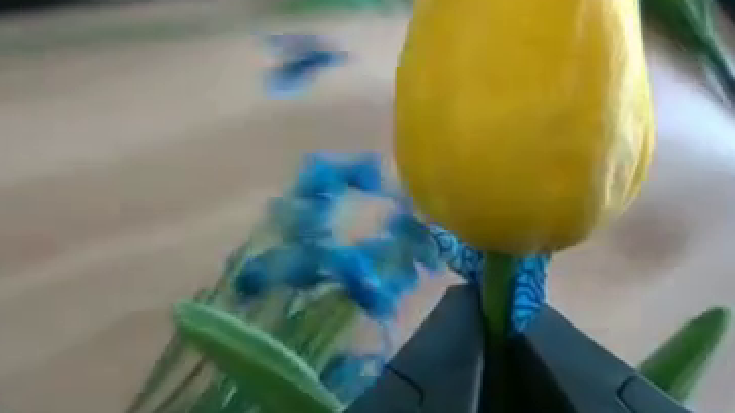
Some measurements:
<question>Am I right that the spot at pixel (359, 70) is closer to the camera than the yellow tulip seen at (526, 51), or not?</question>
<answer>No.</answer>
